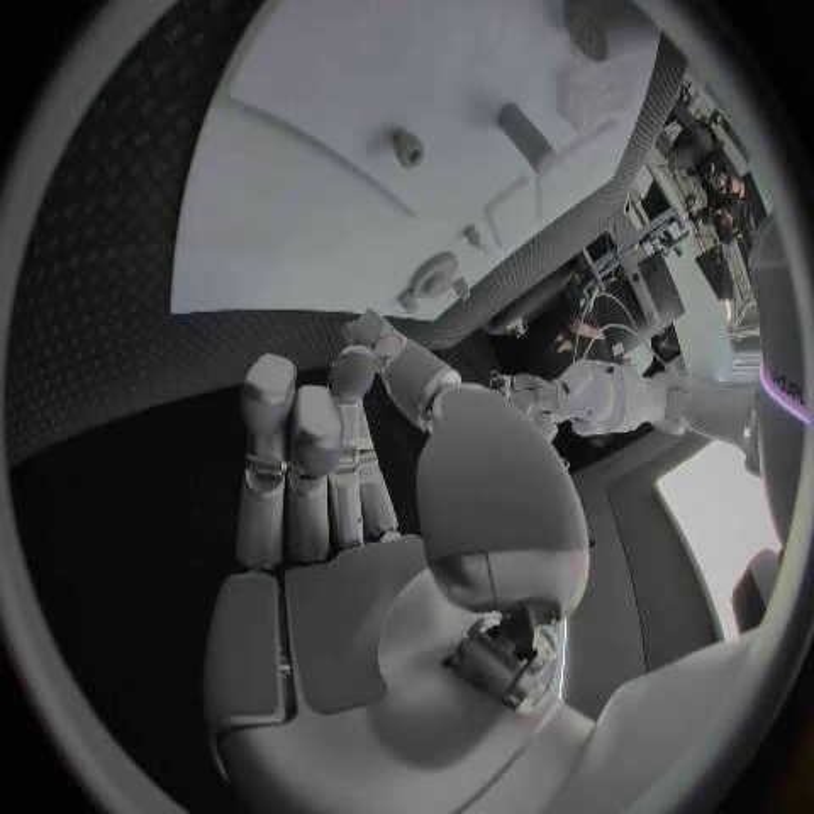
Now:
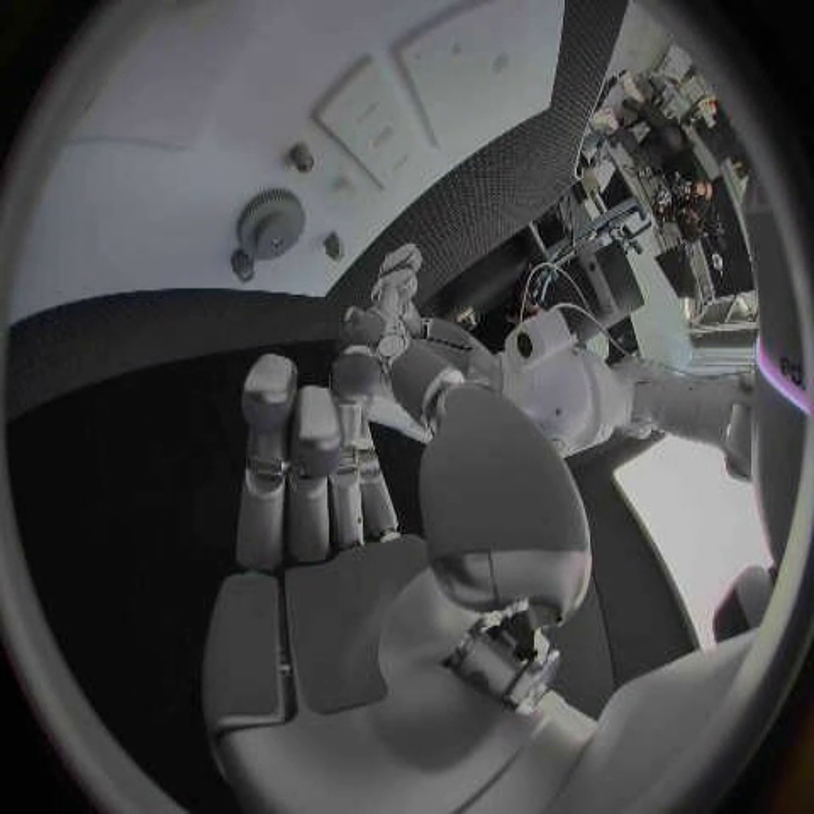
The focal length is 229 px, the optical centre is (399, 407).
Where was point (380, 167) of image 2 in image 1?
[505, 235]
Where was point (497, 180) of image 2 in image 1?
[567, 228]
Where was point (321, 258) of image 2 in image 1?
[444, 293]
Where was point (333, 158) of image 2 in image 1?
[482, 231]
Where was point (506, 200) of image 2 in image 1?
[569, 239]
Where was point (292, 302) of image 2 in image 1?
[410, 324]
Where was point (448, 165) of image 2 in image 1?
[540, 226]
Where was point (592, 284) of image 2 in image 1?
[636, 294]
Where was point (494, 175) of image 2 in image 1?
[566, 225]
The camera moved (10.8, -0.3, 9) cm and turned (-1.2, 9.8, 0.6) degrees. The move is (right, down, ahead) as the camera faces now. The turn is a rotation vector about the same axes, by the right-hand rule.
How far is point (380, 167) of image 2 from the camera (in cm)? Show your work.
In image 1: (505, 235)
Lens distortion: too large to triangulate
Depth ≈ 16.8 cm
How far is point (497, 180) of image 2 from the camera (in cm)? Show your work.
In image 1: (567, 228)
Lens distortion: too large to triangulate
Depth ≈ 26.9 cm
